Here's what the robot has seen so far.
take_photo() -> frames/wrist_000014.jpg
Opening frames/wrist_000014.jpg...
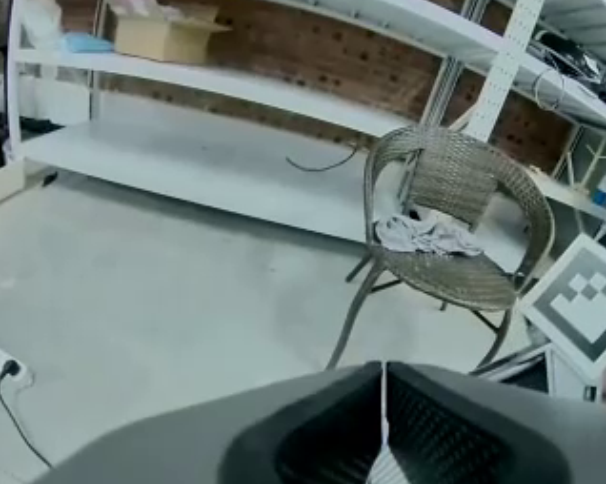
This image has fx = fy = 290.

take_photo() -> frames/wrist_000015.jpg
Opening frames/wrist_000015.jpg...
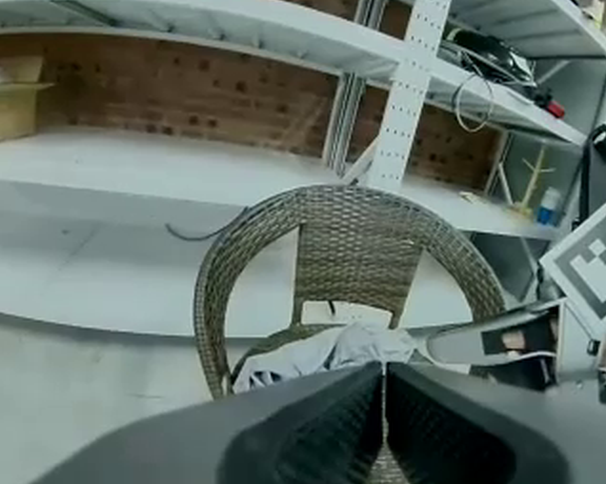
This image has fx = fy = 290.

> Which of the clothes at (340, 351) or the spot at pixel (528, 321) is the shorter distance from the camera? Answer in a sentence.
That would be the spot at pixel (528, 321).
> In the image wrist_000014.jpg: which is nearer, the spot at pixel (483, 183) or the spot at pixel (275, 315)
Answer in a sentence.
The spot at pixel (483, 183) is in front.
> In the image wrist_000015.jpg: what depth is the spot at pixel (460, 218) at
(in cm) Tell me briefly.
Estimated at 85.0 cm.
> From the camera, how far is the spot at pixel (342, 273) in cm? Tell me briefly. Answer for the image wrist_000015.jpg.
Somewhere near 63.4 cm.
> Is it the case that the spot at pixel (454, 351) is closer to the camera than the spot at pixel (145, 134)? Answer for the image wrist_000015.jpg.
yes
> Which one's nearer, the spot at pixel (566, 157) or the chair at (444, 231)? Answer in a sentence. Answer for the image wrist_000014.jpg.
The chair at (444, 231) is in front.
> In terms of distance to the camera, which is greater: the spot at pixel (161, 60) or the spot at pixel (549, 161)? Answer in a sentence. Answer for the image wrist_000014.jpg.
The spot at pixel (549, 161) sits farther back.
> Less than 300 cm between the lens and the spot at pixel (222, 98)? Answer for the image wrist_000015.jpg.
yes
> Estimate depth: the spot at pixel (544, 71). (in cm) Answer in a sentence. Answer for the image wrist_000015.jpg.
The spot at pixel (544, 71) sits about 104.3 cm away.
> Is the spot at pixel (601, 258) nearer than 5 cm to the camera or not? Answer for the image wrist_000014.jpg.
no
